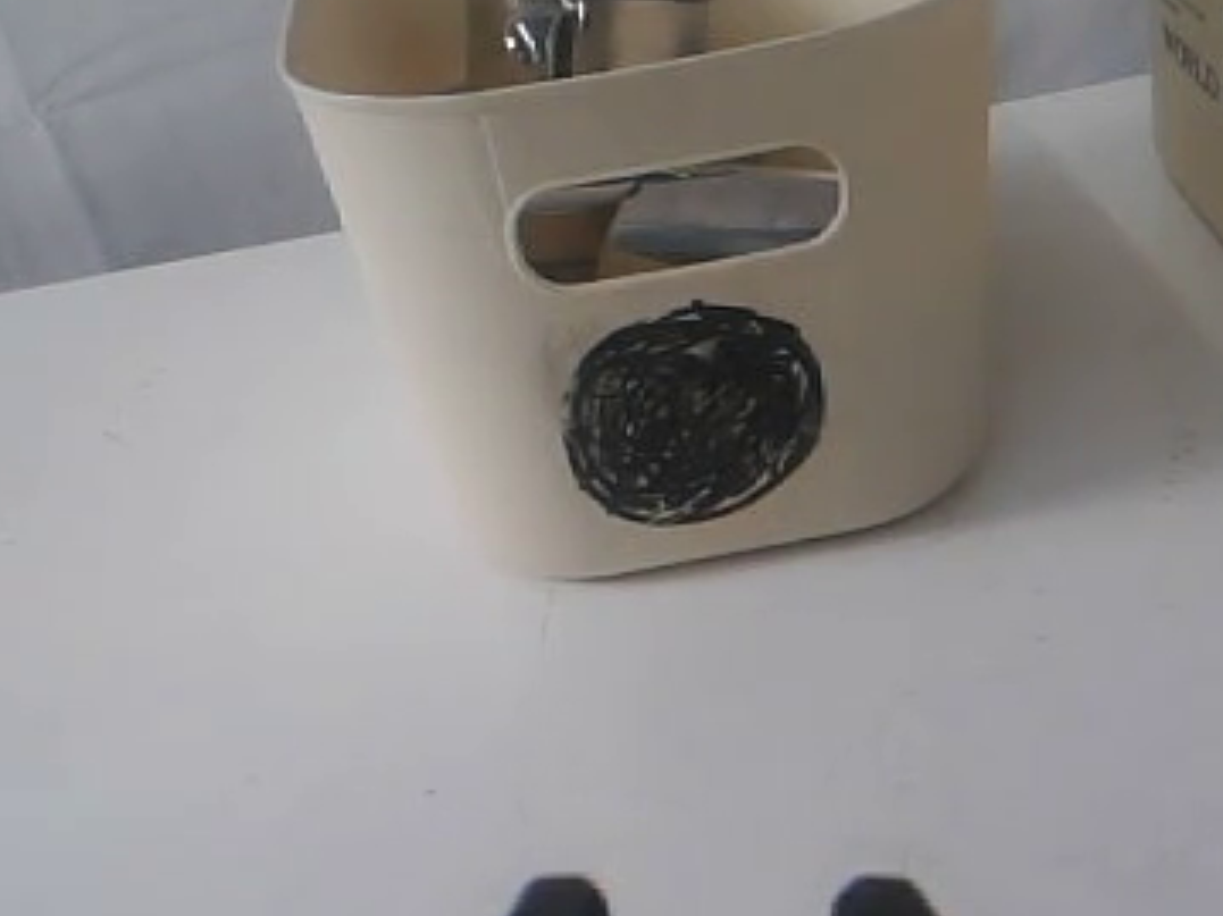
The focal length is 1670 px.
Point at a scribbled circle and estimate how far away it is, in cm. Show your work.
Pixel: (696, 403)
Opposite edges: (571, 456), (820, 373)
Size in the image = sqrt((820 - 571)**2 + (456 - 373)**2) = 262 px
True size ~ 6.8 cm
Distance from the camera = focal length * true size / size in the image = 1670 * 6.8 / 262 = 43.3 cm
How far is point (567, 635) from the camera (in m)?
0.460
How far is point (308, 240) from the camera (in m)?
0.731
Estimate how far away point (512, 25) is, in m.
0.513
